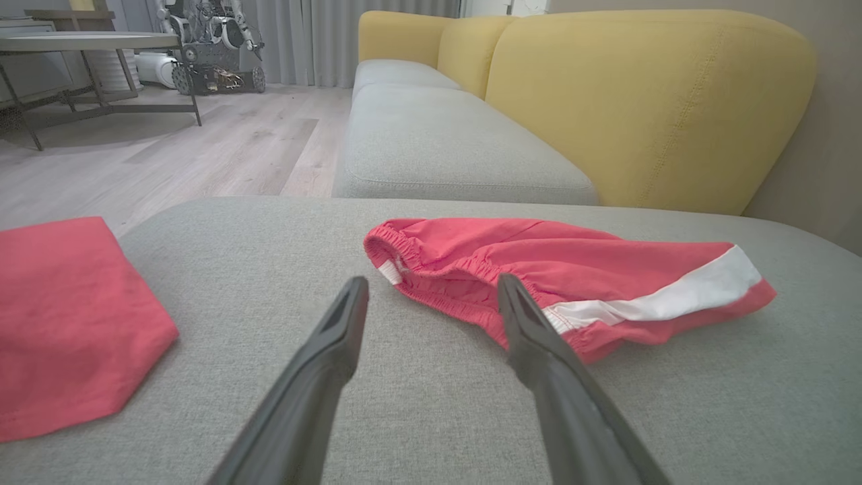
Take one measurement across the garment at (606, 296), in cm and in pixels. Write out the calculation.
True size ≈ 30.1 cm
Endpoints: (378, 269), (747, 313)
Size in pixels = √((747 − 378)² + (313 − 269)²) = 372 px
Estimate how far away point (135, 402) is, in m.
0.193
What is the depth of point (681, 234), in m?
0.433
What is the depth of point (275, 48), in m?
3.073
